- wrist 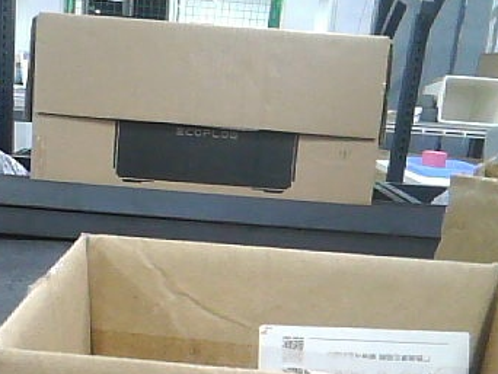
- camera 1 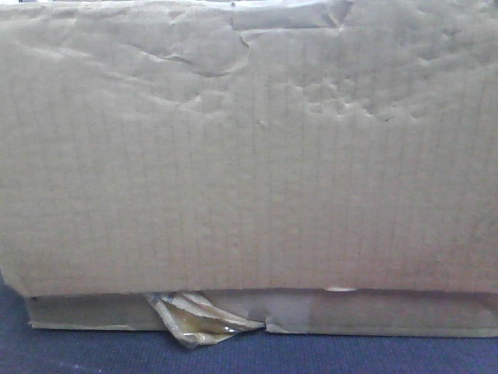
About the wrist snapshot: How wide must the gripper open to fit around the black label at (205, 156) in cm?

7.5 cm

